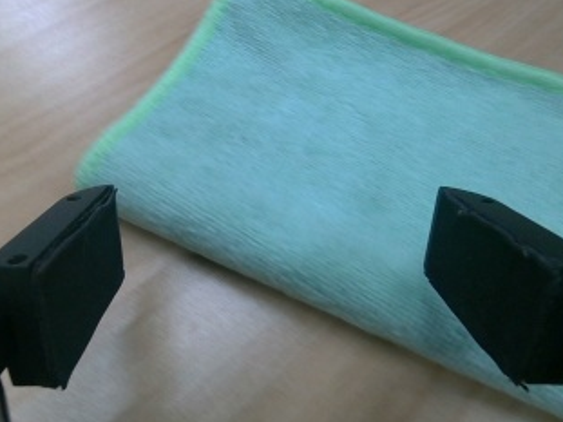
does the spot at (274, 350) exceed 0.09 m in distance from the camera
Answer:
Yes
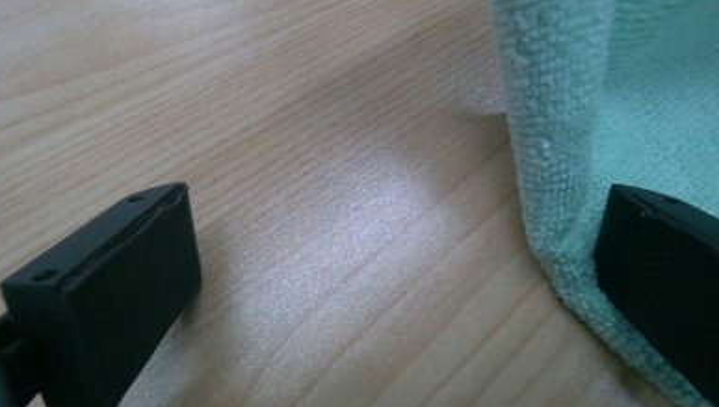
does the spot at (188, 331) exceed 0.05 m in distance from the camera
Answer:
Yes
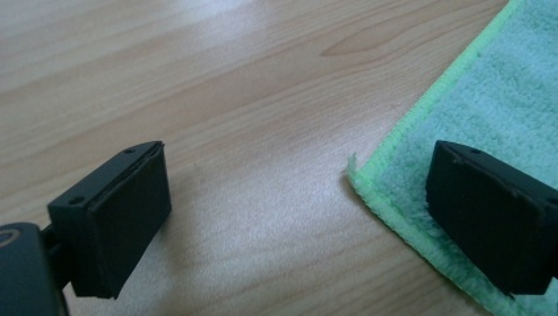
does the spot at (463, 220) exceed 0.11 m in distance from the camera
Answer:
No
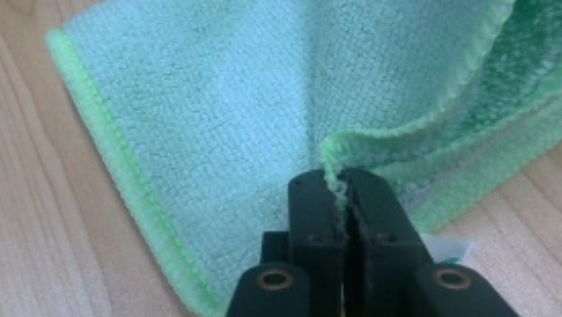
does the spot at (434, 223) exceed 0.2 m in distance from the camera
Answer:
No
